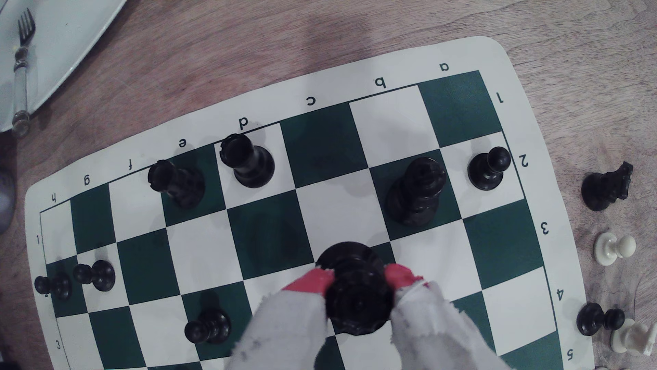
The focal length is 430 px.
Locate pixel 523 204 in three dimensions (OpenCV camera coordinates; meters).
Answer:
(0.091, 0.005, 0.200)

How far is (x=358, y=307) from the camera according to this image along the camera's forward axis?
10.8 centimetres

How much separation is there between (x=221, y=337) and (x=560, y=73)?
0.239 meters

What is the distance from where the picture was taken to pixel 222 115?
21.8 centimetres

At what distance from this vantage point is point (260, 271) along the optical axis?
0.201 m

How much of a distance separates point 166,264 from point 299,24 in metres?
0.154

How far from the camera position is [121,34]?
0.779 ft

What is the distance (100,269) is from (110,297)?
18mm

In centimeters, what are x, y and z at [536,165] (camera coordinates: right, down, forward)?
(10.1, -1.5, 20.3)

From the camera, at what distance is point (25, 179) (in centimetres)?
22.4

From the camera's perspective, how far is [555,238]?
195 millimetres

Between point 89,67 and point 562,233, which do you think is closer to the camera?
point 562,233

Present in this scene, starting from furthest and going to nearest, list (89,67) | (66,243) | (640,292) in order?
(89,67) → (66,243) → (640,292)

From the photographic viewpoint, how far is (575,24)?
8.62 inches

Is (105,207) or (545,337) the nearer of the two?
(545,337)

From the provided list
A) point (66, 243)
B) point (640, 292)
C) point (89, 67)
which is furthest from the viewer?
point (89, 67)

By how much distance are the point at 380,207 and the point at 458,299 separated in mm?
60

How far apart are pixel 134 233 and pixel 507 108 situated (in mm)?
217

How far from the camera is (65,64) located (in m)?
0.220

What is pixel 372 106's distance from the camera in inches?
8.40

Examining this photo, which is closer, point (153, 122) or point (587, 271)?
point (587, 271)

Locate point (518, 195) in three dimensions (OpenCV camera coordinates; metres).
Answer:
(0.088, 0.001, 0.201)

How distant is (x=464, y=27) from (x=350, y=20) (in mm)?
67
